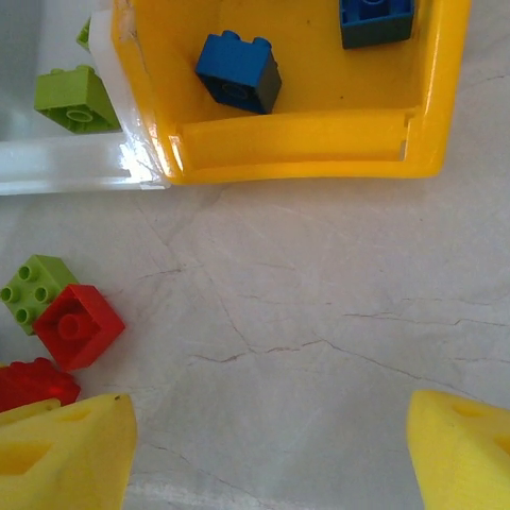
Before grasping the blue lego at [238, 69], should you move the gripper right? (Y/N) N
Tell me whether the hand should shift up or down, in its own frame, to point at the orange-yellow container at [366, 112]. Up
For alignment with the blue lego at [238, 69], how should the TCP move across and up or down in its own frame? 0.5 in left, then 2.6 in up
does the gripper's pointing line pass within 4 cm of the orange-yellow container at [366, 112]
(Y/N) N
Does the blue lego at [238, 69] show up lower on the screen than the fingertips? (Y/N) N
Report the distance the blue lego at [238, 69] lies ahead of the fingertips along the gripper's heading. About 5.3 in
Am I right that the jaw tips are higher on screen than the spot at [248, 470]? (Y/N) Y
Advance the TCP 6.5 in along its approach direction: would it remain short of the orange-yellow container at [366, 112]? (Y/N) N
